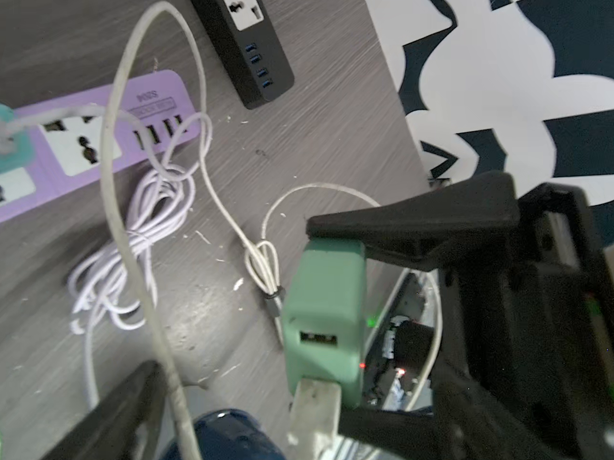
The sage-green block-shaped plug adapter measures 0.024 meters across.
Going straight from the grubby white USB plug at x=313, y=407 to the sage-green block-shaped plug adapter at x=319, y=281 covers 0.032 meters.
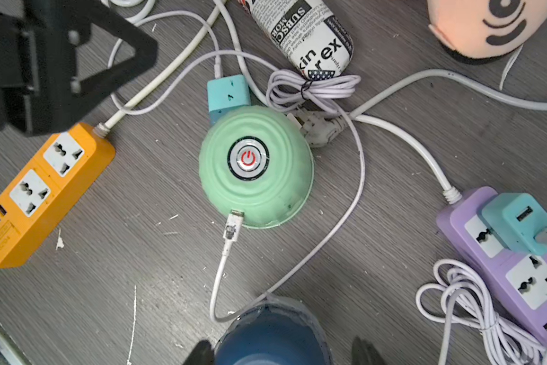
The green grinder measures 0.081 meters across.
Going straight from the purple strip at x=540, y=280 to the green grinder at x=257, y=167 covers 0.252 meters.
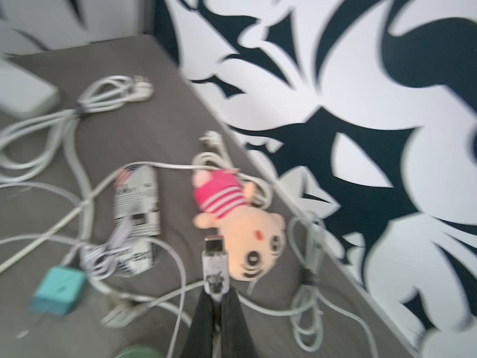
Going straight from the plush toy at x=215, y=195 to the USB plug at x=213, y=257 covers 0.246 meters.
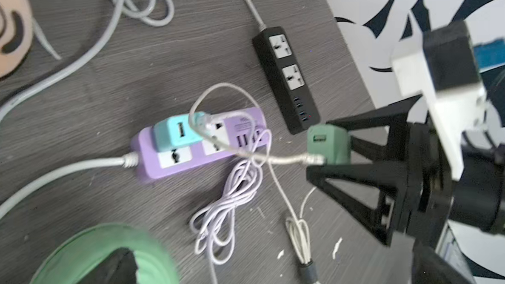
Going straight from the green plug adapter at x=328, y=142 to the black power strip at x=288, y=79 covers 0.214 meters.
